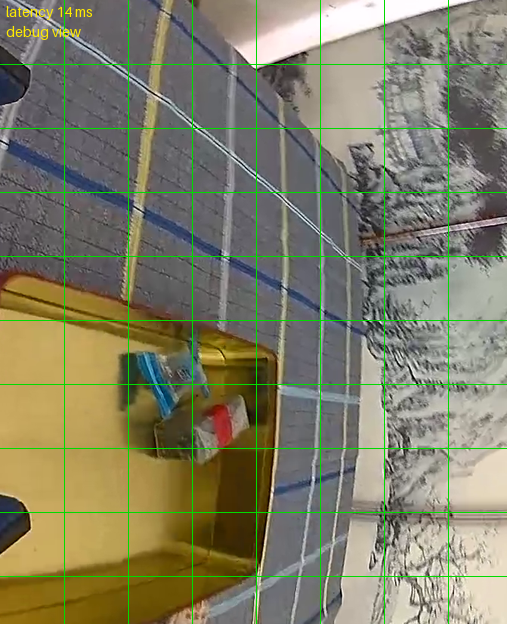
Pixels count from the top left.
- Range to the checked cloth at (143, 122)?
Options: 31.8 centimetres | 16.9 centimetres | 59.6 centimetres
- 31.8 centimetres
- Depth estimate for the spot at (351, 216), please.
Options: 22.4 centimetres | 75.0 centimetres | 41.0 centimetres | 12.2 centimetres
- 75.0 centimetres
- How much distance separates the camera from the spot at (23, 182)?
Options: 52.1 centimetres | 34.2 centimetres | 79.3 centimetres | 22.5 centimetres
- 22.5 centimetres
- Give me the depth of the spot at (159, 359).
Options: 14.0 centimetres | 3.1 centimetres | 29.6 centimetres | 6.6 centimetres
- 29.6 centimetres
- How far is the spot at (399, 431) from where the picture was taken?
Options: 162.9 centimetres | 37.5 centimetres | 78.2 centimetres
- 78.2 centimetres
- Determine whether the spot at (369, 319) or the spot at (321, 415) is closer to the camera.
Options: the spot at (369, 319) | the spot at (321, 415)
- the spot at (321, 415)
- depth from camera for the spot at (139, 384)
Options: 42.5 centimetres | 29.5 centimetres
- 29.5 centimetres
